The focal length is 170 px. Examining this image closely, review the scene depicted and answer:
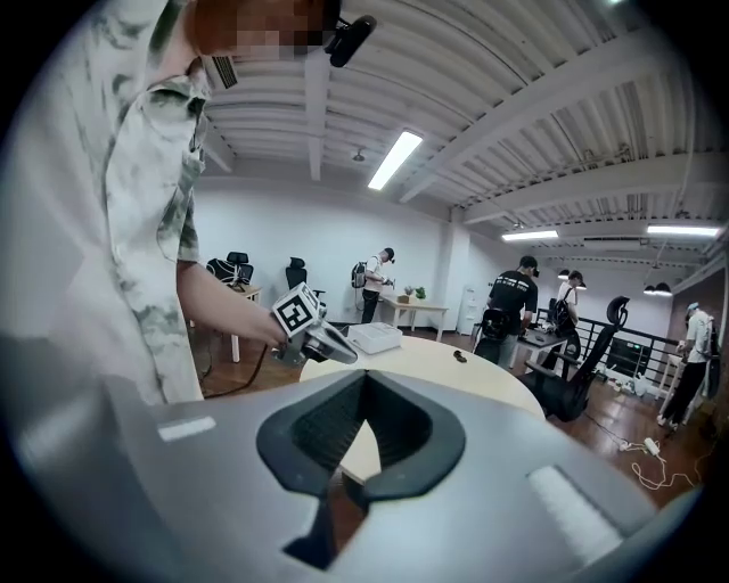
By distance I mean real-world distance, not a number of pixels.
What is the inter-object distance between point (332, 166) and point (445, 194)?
6.885 feet

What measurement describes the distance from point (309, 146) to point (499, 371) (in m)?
2.695

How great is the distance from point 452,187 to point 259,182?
10.824ft

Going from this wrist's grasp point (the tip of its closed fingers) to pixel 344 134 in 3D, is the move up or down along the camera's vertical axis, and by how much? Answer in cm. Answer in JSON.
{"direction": "up", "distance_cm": 197.4}

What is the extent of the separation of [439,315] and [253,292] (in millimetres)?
3275

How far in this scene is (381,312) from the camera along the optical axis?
124.00 inches

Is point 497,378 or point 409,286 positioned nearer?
point 497,378

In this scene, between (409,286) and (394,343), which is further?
(409,286)

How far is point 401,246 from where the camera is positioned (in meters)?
3.118

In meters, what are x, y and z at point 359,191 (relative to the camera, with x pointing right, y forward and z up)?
(-0.134, 2.724, 1.664)

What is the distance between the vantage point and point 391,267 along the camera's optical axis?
123.22 inches

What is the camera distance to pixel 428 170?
1.843m

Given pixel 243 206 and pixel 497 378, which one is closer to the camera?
pixel 497 378

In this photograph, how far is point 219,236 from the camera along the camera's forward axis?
2317mm

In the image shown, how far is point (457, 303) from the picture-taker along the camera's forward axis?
343.7cm

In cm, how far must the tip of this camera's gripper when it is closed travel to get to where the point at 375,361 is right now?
65.8

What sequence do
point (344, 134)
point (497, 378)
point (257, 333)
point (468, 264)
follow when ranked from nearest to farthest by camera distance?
point (257, 333) < point (497, 378) < point (344, 134) < point (468, 264)

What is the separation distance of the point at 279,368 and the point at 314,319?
1.702 meters

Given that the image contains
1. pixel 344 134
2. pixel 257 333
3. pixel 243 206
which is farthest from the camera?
pixel 243 206

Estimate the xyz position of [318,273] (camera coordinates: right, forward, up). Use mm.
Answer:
(-829, 2843, 248)

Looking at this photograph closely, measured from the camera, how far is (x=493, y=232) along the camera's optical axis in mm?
3558

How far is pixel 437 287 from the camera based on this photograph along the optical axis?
3424 millimetres

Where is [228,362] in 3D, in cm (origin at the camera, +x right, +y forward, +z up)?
(-138.5, 135.8, -74.3)

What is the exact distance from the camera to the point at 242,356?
1.523 metres

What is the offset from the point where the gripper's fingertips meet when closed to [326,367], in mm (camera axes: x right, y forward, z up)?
(-147, 500, -246)

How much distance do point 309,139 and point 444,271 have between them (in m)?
3.193

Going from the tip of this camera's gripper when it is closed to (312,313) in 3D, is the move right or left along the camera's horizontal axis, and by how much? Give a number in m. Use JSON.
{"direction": "left", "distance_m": 0.082}
